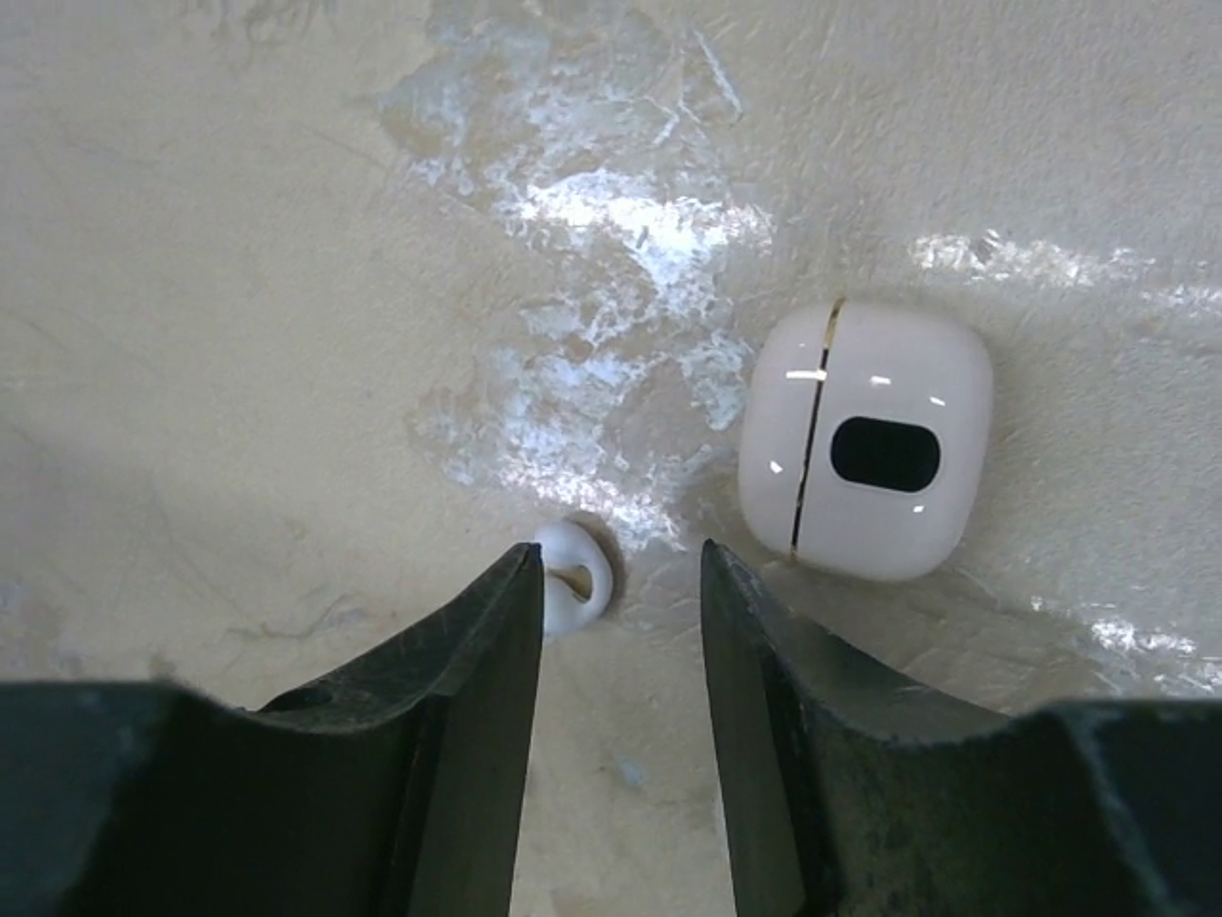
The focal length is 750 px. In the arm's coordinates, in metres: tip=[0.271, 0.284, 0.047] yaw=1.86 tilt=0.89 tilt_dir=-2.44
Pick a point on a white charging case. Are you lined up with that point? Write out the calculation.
White charging case: at (867, 419)
Where the gripper would land if lowered vertically: (681, 534)
Gap right in the picture ≈ 0.045 m
Gap up in the picture ≈ 0.028 m
Picture right, in the arm's axes = (cos(yaw), sin(yaw)) = (cos(1.86), sin(1.86)) = (-0.285, 0.958)
Picture up, in the arm's axes = (-sin(yaw), cos(yaw)) = (-0.958, -0.285)
Move = gap right × picture right + gap up × picture up = 0.045 × (-0.285, 0.958) + 0.028 × (-0.958, -0.285) = (-0.040, 0.035) m
Goal = tip + move = (0.271, 0.284) + (-0.040, 0.035) = (0.231, 0.319) m
Length of the move = √((-0.040)² + 0.035²) = 0.053 m
Lined up (within 0.02 m)? 0.053 ≥ 0.02, so no
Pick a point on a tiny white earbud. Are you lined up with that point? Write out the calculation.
Tiny white earbud: at (575, 562)
Where the gripper would land if lowered vertically: (681, 534)
Gap right in the picture ≈ -0.028 m
Gap up in the picture ≈ -0.008 m
Picture right, in the arm's axes = (cos(yaw), sin(yaw)) = (cos(1.86), sin(1.86)) = (-0.285, 0.958)
Picture up, in the arm's axes = (-sin(yaw), cos(yaw)) = (-0.958, -0.285)
Move = gap right × picture right + gap up × picture up = -0.028 × (-0.285, 0.958) + (-0.008) × (-0.958, -0.285) = (0.016, -0.025) m
Goal = tip + move = (0.271, 0.284) + (0.016, -0.025) = (0.287, 0.259) m
Length of the move = √(0.016² + (-0.025)²) = 0.030 m
Lined up (within 0.02 m)? 0.030 ≥ 0.02, so no
